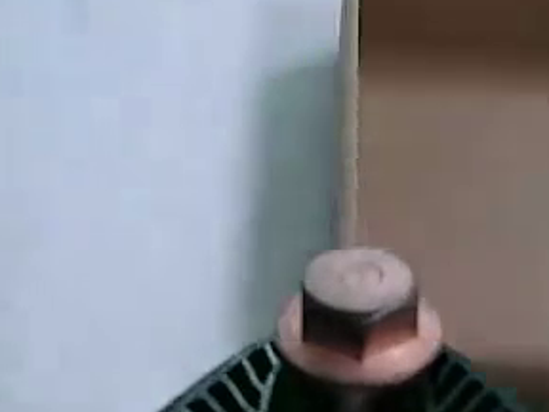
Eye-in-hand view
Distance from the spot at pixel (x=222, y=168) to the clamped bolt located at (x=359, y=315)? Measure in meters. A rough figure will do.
Straight-line distance, the clamped bolt located at (x=359, y=315) to the spot at pixel (x=222, y=168): 0.24m.

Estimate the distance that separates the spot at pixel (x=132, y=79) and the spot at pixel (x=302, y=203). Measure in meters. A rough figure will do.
Straight-line distance, the spot at pixel (x=132, y=79) to the spot at pixel (x=302, y=203): 0.09m.

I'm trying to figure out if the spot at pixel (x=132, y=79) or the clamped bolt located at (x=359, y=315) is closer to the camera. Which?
Of the spot at pixel (x=132, y=79) and the clamped bolt located at (x=359, y=315), the camera is closer to the clamped bolt located at (x=359, y=315).

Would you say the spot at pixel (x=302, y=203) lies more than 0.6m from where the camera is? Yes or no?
no

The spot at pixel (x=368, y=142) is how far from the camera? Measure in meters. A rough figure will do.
The range from the camera to the spot at pixel (x=368, y=142) is 0.35m.

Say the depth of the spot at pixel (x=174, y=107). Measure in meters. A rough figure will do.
Seen from the camera, the spot at pixel (x=174, y=107) lies at a depth of 0.36m.

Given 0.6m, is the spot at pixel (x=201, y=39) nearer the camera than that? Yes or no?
yes

